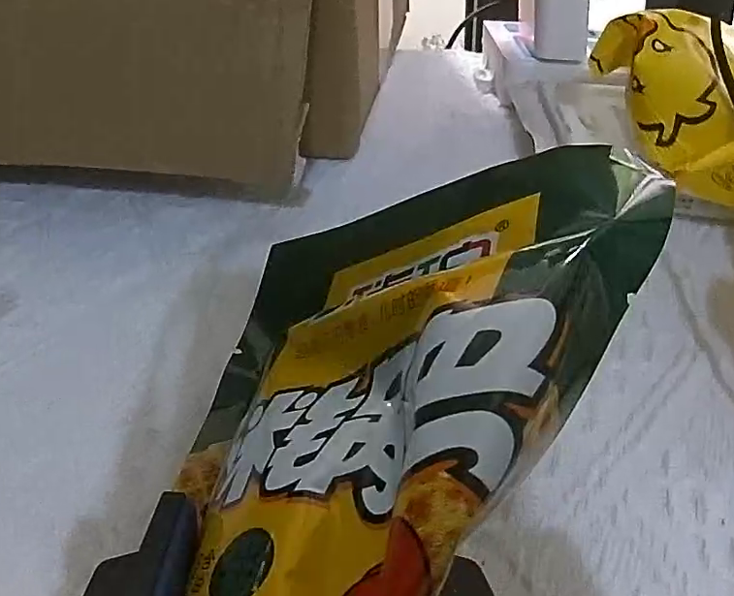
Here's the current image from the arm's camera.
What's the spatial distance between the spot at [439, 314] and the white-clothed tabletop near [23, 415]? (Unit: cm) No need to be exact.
about 13 centimetres
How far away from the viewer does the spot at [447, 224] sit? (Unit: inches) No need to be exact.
about 4 inches
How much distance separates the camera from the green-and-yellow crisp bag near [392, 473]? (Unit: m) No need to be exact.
about 0.09 metres
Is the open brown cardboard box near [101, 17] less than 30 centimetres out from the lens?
yes
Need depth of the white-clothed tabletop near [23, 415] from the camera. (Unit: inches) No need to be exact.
about 6 inches
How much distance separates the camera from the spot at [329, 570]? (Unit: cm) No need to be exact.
about 8 centimetres
